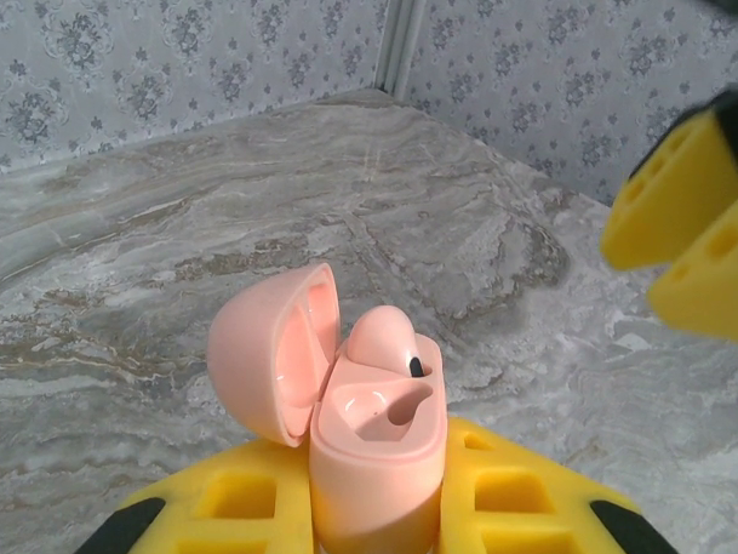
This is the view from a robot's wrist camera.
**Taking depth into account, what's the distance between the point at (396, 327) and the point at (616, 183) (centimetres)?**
66.8 centimeters

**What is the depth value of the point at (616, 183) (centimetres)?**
64.4 centimeters

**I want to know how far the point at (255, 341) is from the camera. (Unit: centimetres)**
6.3 centimeters

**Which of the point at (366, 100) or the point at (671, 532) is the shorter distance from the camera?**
the point at (671, 532)

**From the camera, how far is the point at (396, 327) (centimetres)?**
7.9 centimeters

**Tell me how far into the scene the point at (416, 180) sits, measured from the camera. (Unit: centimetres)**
56.5 centimeters

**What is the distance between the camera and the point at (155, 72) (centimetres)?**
50.4 centimeters

